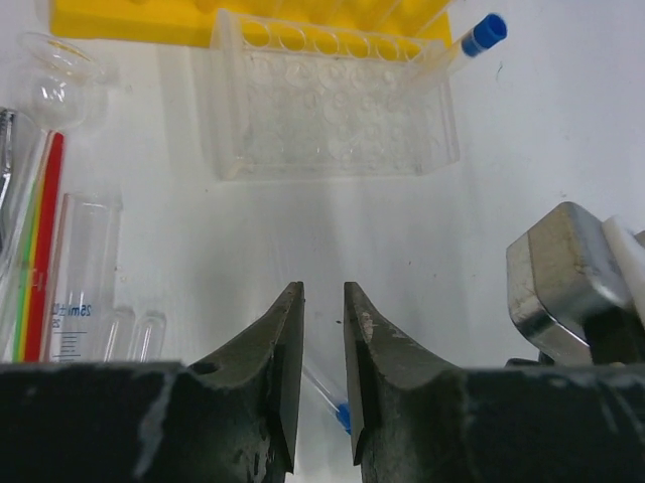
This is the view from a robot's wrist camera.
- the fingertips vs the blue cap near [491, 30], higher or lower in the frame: Lower.
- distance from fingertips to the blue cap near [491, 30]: 0.143 meters.
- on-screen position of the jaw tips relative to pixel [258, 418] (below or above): Above.
